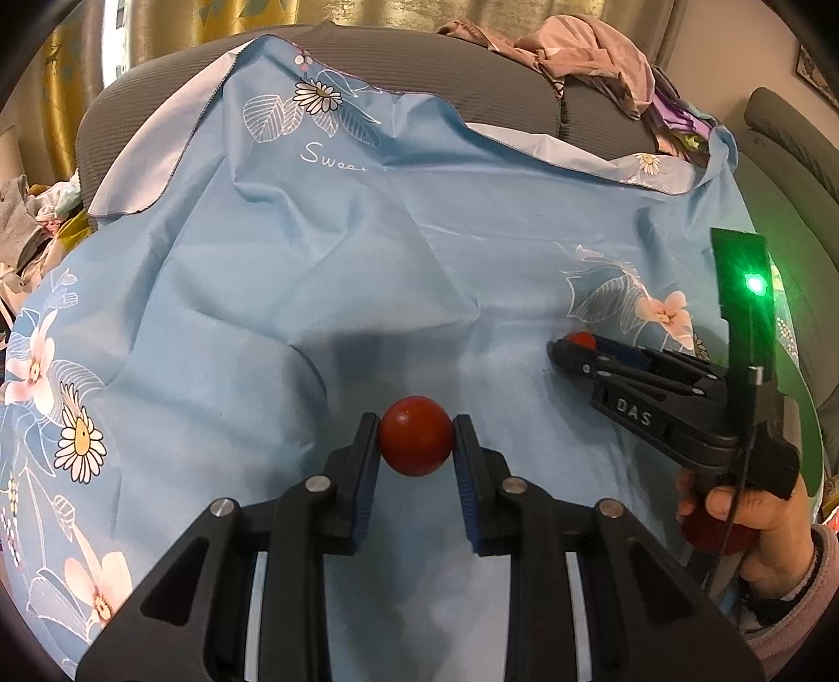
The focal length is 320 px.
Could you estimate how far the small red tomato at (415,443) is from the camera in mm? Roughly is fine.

110 mm

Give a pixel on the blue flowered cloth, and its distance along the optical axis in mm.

(368,262), 188 mm

